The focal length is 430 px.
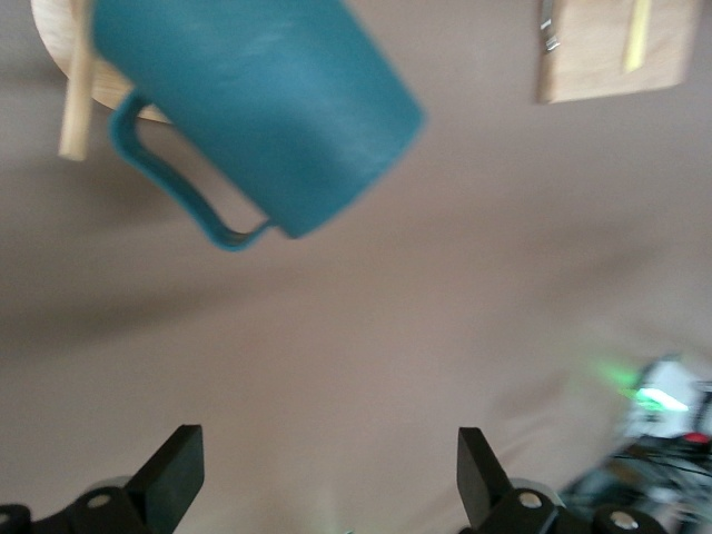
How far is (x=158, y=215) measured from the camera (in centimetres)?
37.0

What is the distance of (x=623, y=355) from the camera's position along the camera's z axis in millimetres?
1017

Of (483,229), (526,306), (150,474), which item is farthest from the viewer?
(526,306)

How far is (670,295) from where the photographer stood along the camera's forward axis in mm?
1059

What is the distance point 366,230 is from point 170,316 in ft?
0.74

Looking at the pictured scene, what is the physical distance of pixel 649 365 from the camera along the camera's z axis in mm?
1138

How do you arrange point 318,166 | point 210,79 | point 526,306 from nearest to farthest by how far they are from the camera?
point 210,79 → point 318,166 → point 526,306

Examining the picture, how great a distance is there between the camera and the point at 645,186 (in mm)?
818

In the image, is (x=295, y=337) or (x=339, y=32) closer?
(x=339, y=32)

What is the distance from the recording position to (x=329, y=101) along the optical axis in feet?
0.59

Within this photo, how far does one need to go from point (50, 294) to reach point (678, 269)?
1231 millimetres

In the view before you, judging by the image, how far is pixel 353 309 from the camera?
0.52 m

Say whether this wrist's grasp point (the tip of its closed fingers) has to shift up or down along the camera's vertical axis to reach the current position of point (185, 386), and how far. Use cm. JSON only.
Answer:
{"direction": "down", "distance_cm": 5.4}

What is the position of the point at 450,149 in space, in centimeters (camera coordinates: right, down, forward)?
(11.0, -14.9, 52.5)

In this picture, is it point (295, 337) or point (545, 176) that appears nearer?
point (295, 337)

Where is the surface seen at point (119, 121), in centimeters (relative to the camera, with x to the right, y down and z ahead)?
(-13.4, -8.4, 23.9)

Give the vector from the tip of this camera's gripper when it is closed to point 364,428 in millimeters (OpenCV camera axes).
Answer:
(17, 156, 434)

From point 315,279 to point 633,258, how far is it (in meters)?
0.74

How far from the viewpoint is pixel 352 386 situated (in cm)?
56.1

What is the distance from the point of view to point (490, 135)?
21.75 inches

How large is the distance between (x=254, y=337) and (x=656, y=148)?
80.4 centimetres

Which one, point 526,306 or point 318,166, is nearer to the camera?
point 318,166

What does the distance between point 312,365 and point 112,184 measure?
286 mm

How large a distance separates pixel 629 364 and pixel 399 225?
2.843 ft

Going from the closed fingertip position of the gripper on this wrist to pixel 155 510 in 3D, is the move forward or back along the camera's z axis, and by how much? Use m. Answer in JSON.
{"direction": "back", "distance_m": 0.049}

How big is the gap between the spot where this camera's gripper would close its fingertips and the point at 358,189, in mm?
107

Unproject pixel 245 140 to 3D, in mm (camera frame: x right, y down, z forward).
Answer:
(-49, -56, 185)
